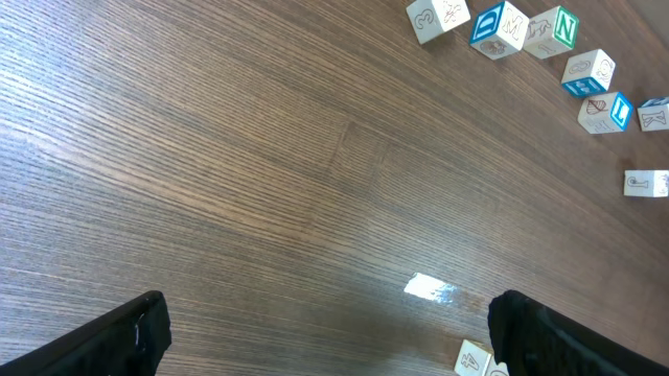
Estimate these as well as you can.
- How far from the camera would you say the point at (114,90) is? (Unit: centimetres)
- 19.0 centimetres
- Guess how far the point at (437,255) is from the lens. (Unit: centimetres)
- 28.9 centimetres
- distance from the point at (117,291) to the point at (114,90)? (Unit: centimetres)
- 11.6 centimetres
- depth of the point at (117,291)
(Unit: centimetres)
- 19.5 centimetres
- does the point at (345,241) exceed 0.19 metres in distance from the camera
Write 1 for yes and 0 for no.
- 1
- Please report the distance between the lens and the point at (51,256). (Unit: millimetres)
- 181 millimetres
